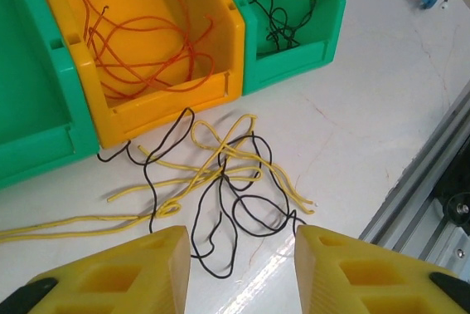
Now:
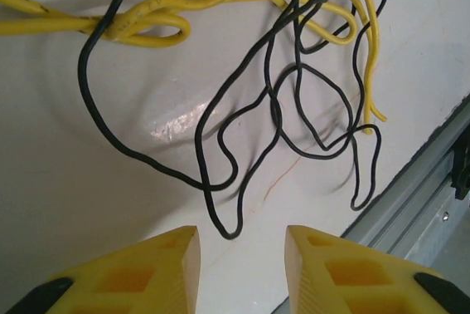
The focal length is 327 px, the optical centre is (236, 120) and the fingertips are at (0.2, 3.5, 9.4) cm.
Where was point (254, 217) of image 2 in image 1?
[246, 275]
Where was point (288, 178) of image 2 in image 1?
[261, 250]
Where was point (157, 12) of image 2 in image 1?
[169, 204]
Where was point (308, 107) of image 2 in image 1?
[257, 213]
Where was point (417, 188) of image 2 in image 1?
[407, 230]
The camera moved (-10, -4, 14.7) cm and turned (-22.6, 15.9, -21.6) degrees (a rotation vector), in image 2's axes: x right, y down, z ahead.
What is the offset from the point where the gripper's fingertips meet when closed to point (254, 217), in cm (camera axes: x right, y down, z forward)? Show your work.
In image 1: (246, 275)
Lens distortion: small
With the camera's turn undone = (246, 275) rotated by (22.6, -15.9, 21.6) degrees = (126, 118)
Parallax in x = 126 - 254 = -128 px
Pixels from centre = 126 - 236 = -110 px
Depth = (focal length * move right - pixels from centre * move ahead) / parallax = (327 * (-10) - (-110) * 14.7) / (-128) = (-3270 - (-1617)) / (-128) = -1653 / (-128) = 12.9 cm
Right of the camera = (x - centre x) * depth / focal length = (254 - 236) * 12.9 / 327 = 0.7 cm
Down from the camera = (y - centre y) * depth / focal length = (217 - 120) * 12.9 / 327 = 3.8 cm
Offset = (right, down, depth) - fingertips = (0.7, 3.8, 12.9) - (0.2, 3.5, 9.4) = (0.5, 0.3, 3.5) cm
Between the fingers? no
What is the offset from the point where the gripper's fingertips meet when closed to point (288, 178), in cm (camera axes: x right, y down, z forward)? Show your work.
In image 1: (261, 250)
Lens distortion: small
With the camera's turn undone = (261, 250) rotated by (22.6, -15.9, 21.6) degrees = (147, 102)
Parallax in x = 147 - 288 = -141 px
Pixels from centre = 147 - 236 = -89 px
Depth = (focal length * move right - pixels from centre * move ahead) / parallax = (327 * (-10) - (-89) * 14.7) / (-141) = (-3270 - (-1308.3)) / (-141) = -1961.7 / (-141) = 13.9 cm
Right of the camera = (x - centre x) * depth / focal length = (288 - 236) * 13.9 / 327 = 2.2 cm
Down from the camera = (y - centre y) * depth / focal length = (178 - 120) * 13.9 / 327 = 2.5 cm
Offset = (right, down, depth) - fingertips = (2.2, 2.5, 13.9) - (0.2, 3.5, 9.4) = (2.0, -1.0, 4.5) cm
Between the fingers? no
